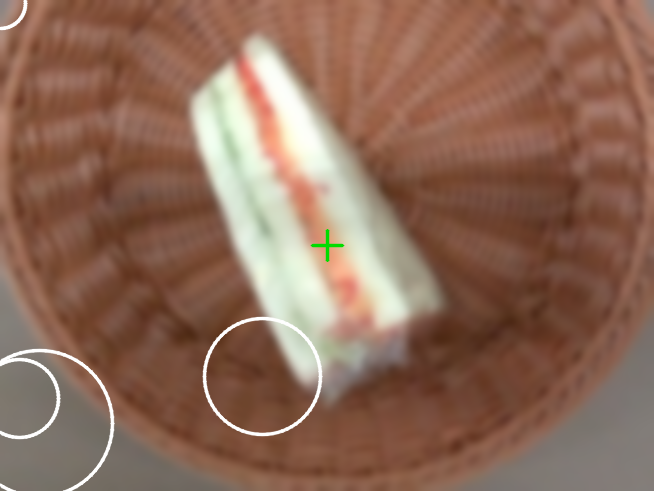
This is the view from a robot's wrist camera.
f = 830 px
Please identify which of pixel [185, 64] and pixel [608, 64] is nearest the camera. pixel [608, 64]
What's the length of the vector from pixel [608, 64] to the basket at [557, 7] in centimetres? 3.3 cm
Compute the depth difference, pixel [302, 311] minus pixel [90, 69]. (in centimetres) -7.9 cm
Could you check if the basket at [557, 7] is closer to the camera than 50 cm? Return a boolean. true
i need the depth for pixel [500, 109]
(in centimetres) 37.0 cm
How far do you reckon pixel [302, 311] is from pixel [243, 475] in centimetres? 12.5 cm
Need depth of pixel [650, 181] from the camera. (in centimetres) 32.7 cm
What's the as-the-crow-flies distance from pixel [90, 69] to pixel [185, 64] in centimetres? 4.1 cm
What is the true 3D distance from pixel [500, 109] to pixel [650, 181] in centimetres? 7.8 cm
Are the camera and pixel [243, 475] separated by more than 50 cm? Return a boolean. false
